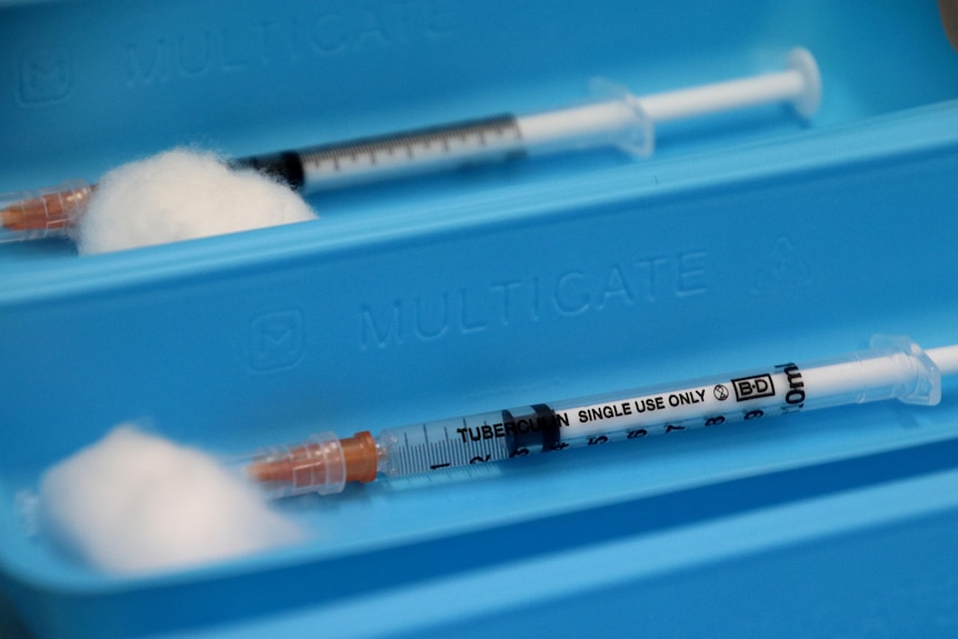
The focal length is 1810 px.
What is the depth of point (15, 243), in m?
0.29
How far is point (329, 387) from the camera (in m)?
0.28
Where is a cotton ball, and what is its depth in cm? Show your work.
Pixel: (155, 507)
Opposite edges: (41, 491), (303, 533)
Size in pixels = sqrt((303 - 41)^2 + (533 - 491)^2) = 265 px
Real size ≈ 3.7 cm
Depth = focal length * real size / size in pixels = 1810 * 3.7 / 265 = 25.3 cm
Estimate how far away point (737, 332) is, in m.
0.29
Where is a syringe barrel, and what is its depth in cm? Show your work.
Pixel: (607, 420)
Opposite edges: (251, 476), (935, 365)
Size in pixels = sqrt((935 - 251)^2 + (476 - 365)^2) = 693 px
Real size ≈ 10.5 cm
Depth = focal length * real size / size in pixels = 1810 * 10.5 / 693 = 27.4 cm
